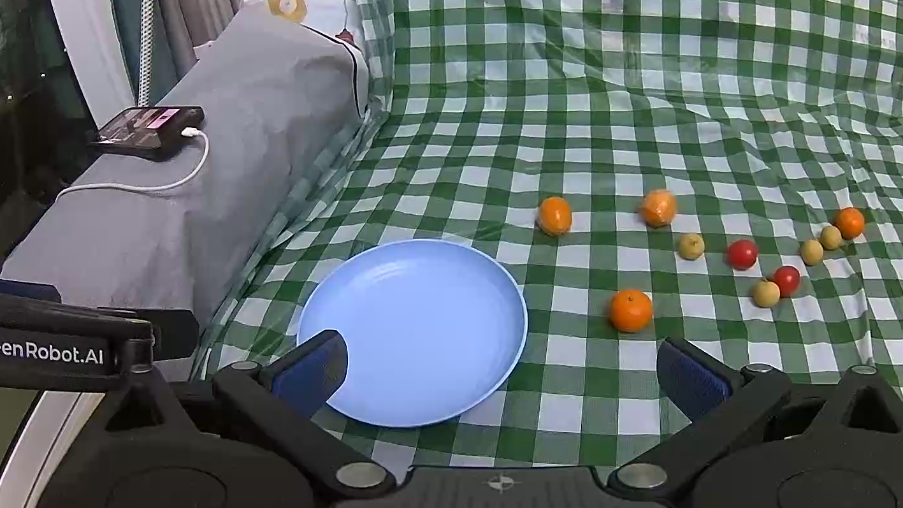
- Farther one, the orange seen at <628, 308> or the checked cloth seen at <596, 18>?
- The checked cloth
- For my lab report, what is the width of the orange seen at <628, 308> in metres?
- Approx. 0.037m
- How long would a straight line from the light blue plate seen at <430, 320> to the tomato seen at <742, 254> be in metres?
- Approx. 0.308m
